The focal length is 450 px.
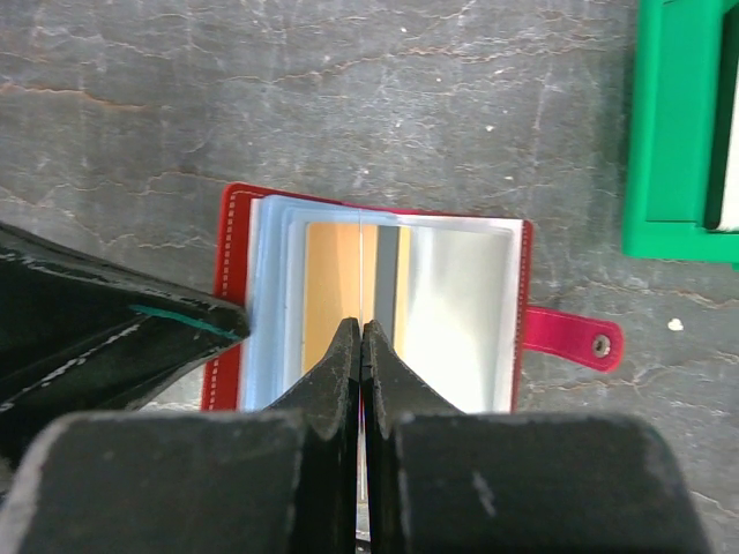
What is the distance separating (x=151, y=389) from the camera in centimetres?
14.6

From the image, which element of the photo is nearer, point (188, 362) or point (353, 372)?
point (353, 372)

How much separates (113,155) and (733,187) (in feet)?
0.880

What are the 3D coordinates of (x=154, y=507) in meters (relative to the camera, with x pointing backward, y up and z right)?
(-0.030, -0.015, -0.014)

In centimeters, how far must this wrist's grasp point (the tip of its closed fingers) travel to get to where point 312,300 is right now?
4.5

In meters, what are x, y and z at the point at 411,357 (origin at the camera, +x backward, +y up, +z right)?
(-0.219, -0.038, 0.021)

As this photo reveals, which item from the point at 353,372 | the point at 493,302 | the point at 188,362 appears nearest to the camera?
the point at 353,372

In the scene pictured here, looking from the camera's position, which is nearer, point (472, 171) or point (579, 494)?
point (579, 494)

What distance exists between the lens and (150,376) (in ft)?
0.485

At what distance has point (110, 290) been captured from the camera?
5.29 inches

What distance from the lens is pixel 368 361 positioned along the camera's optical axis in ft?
0.358

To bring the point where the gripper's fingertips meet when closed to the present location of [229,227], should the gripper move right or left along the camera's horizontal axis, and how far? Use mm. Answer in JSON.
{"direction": "left", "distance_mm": 48}

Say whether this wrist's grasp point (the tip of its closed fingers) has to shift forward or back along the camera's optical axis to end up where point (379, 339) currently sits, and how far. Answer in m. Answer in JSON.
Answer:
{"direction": "back", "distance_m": 0.025}

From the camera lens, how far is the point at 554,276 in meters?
0.225

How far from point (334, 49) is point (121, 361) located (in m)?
0.169

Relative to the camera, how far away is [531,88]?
0.220 m

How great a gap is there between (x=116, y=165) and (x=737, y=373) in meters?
0.330

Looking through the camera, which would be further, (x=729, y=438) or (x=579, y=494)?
(x=729, y=438)

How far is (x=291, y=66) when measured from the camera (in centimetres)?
21.9

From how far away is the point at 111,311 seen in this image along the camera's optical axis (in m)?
0.136

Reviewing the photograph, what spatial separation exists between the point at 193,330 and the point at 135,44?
0.510 ft

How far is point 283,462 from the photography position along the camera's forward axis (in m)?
0.033

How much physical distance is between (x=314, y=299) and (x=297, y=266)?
0.017m

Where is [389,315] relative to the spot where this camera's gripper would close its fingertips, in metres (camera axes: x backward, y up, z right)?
(-0.064, 0.000, 0.013)

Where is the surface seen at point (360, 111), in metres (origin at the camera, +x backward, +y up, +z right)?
(-0.220, 0.082, -0.003)

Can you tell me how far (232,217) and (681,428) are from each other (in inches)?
9.54

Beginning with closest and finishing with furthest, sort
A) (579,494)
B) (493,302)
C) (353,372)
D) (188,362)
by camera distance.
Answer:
1. (579,494)
2. (353,372)
3. (188,362)
4. (493,302)
